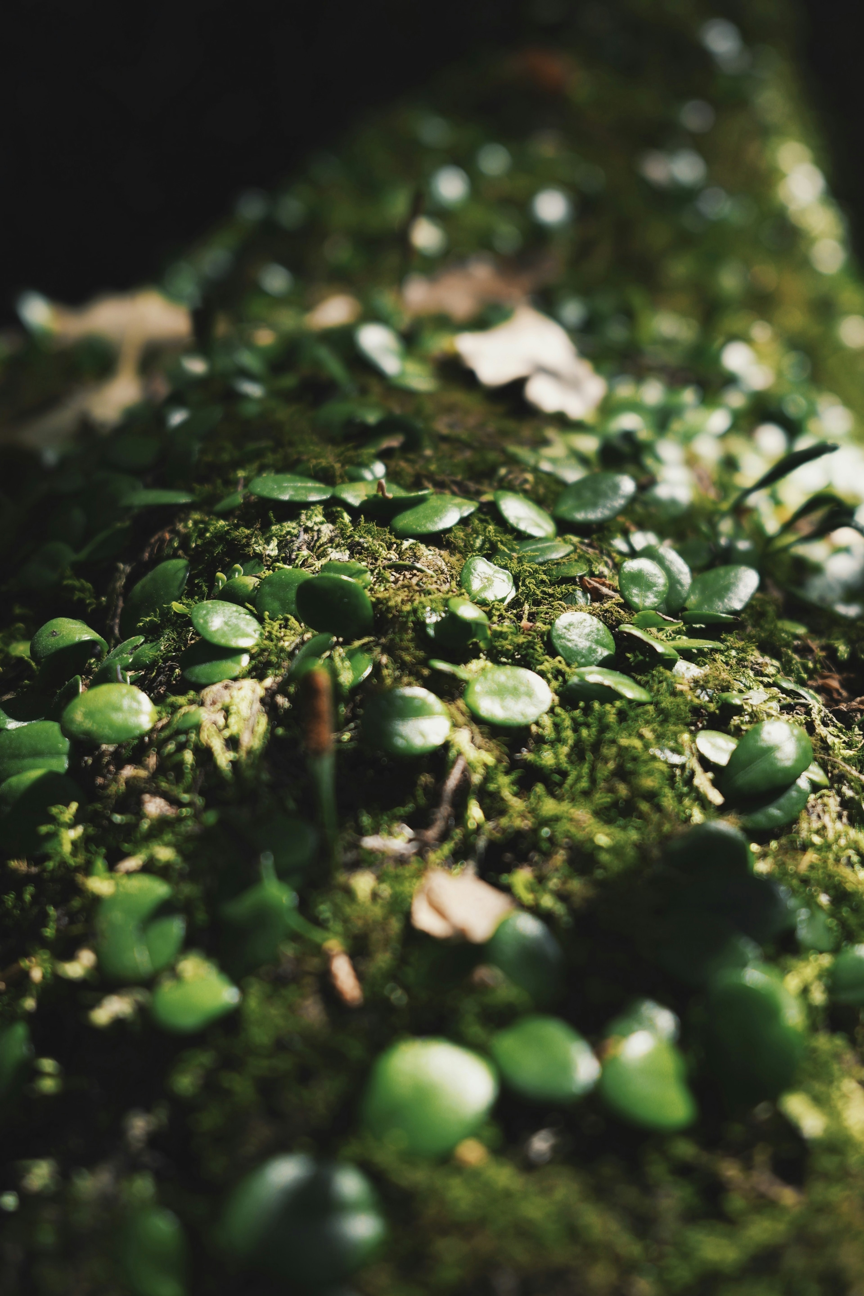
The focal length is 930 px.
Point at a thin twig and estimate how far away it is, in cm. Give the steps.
Pixel: (444, 804)
Opposite edges: (426, 845), (464, 757)
Apparent span = sqrt((464 - 426)^2 + (845 - 757)^2) = 96 px
Real span: about 1.1 cm
Distance from the camera = focal length * real span / apparent span = 930 * 1.1 / 96 = 10.7 cm
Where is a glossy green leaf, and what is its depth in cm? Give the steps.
Pixel: (303, 1221)
Opposite edges: (223, 1217), (385, 1226)
Apparent span = sqrt((385 - 223)^2 + (1226 - 1217)^2) = 162 px
Real span: about 1.4 cm
Distance from the camera = focal length * real span / apparent span = 930 * 1.4 / 162 = 8.0 cm
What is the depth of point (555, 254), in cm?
25.4
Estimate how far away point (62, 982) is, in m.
0.102
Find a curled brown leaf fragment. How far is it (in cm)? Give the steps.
Pixel: (474, 287)
Opposite edges: (403, 299), (556, 270)
Apparent span = sqrt((556 - 403)^2 + (299 - 270)^2) = 156 px
Real span: about 4.0 cm
Distance from the camera = focal length * real span / apparent span = 930 * 4.0 / 156 = 23.8 cm
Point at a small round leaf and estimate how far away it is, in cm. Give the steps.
Pixel: (109, 714)
Opposite edges: (61, 721), (154, 709)
Apparent span = sqrt((154 - 61)^2 + (721 - 709)^2) = 94 px
Real span: about 1.2 cm
Distance from the camera = focal length * real span / apparent span = 930 * 1.2 / 94 = 11.9 cm
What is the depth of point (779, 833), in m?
0.114
